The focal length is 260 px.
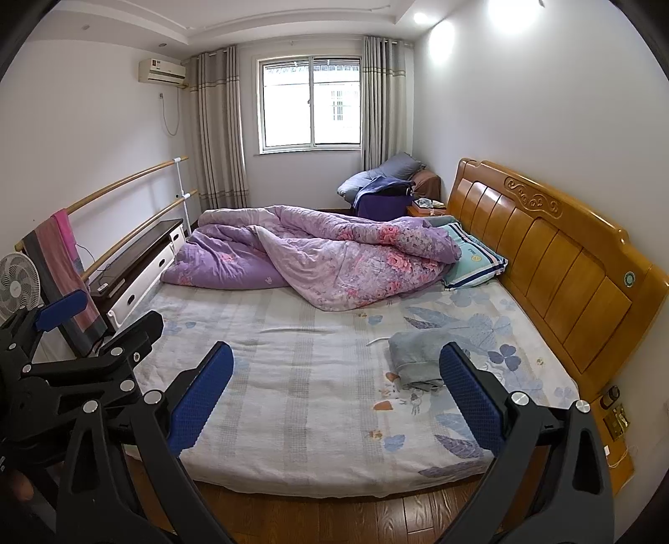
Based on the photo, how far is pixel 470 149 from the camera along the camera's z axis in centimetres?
176.1

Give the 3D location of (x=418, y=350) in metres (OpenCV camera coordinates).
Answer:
(0.299, 0.277, 0.849)

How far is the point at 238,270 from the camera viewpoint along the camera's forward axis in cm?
131.8

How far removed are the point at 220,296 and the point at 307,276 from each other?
46.8cm

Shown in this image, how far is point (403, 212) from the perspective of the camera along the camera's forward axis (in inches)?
99.29

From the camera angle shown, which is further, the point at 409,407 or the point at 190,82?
the point at 190,82

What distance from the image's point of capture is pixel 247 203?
3.522 metres

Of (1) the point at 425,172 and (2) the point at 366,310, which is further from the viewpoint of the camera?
(1) the point at 425,172

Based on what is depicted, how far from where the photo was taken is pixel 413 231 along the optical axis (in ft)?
4.034

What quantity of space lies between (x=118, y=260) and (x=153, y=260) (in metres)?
0.377

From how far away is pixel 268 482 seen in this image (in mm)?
534

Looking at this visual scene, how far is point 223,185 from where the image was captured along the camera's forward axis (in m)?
3.373

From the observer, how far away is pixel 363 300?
117.4 cm

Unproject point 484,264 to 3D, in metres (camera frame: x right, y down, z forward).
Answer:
(0.854, -0.048, 1.280)

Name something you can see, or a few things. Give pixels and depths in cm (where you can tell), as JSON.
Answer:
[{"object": "crumpled purple floral quilt", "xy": [317, 255], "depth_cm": 131.1}, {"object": "folded grey-blue garment", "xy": [417, 355], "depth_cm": 83.6}, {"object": "fan", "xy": [16, 285]}, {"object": "bed", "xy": [317, 401], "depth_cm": 77.0}, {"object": "low cabinet", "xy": [138, 268], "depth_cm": 186.1}, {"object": "wooden headboard", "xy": [565, 259]}]

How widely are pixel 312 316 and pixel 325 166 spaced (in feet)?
9.233

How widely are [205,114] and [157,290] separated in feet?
9.339

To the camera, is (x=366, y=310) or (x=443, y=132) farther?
(x=443, y=132)
